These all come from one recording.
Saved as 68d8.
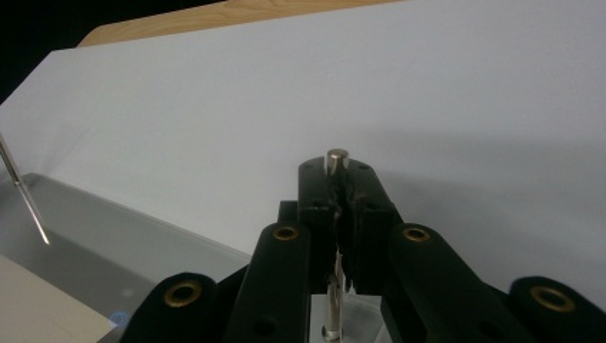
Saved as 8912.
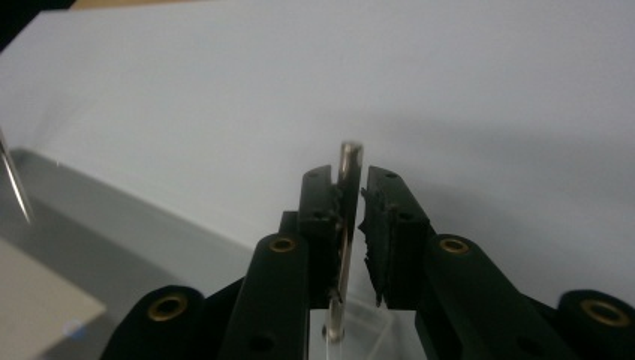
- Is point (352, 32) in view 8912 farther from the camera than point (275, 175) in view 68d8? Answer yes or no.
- yes
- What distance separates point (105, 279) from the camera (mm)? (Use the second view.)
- 176 millimeters
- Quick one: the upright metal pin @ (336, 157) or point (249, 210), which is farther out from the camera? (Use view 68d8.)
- point (249, 210)
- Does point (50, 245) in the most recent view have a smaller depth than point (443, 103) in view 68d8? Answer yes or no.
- no
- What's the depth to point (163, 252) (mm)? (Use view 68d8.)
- 175 millimeters
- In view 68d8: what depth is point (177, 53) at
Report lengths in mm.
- 297 millimeters
